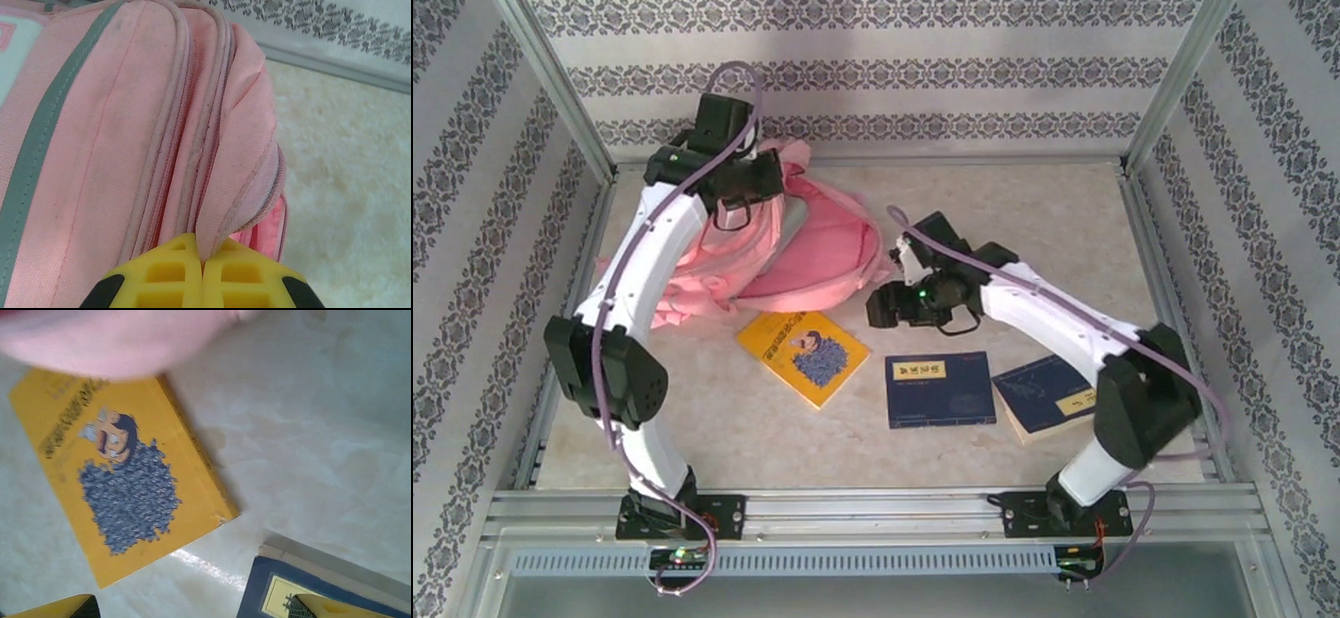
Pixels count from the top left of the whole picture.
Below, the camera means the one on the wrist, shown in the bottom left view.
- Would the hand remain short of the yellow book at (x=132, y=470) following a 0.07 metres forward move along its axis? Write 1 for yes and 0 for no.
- 1
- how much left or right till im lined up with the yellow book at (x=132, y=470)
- 48 millimetres to the left
